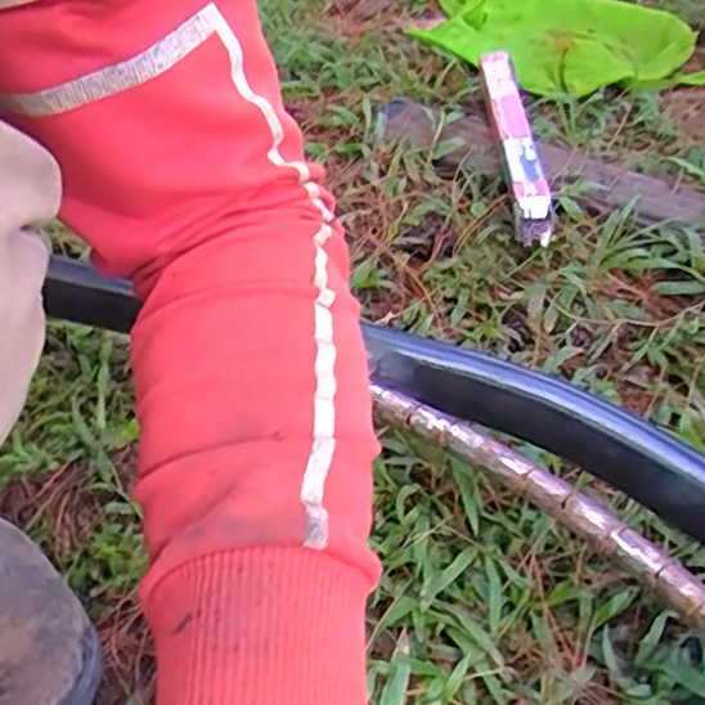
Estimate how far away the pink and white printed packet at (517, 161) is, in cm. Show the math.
Edge pixels: (498, 51), (541, 246)
True size ≈ 21.1 cm
Size in pixels = √((541 − 498)² + (246 − 51)²) = 200 px
Focal length ≈ 750 px
Depth = focal length × true size / size in pixels = 750 × 21.1 / 200 = 79.1 cm
